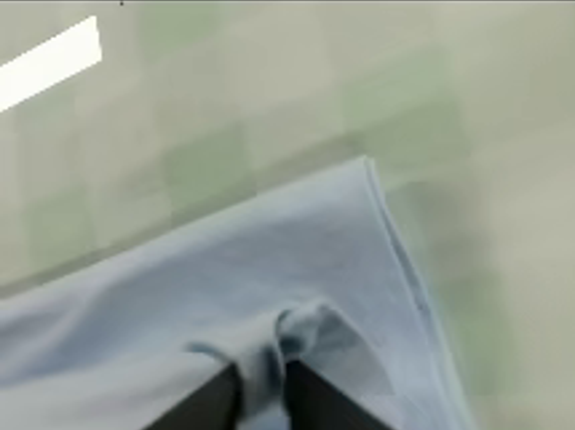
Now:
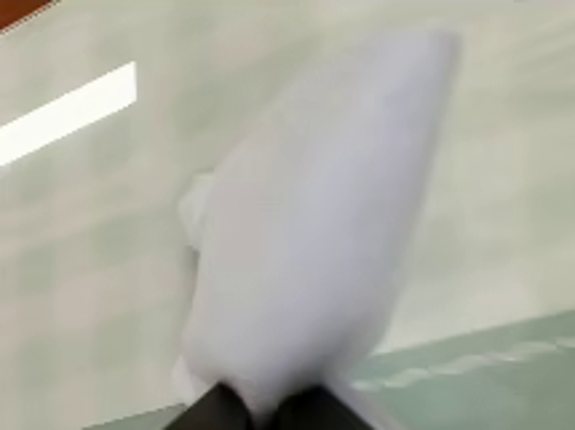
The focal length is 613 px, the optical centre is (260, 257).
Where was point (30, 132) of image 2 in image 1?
out of view
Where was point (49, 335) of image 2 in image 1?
out of view
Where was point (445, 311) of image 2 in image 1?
out of view
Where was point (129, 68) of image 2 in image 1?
out of view
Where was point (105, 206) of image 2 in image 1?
out of view
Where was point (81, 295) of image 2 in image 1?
out of view
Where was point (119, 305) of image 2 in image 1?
out of view
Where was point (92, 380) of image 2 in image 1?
out of view
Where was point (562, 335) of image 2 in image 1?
out of view
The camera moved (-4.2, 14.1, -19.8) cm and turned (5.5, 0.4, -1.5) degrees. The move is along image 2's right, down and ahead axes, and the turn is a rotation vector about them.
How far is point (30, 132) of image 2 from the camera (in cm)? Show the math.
Same point in image 1: out of view, so can't triangulate
Depth ≈ 56.6 cm
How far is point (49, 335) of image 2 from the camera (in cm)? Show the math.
Same point in image 1: out of view, so can't triangulate
Depth ≈ 51.8 cm
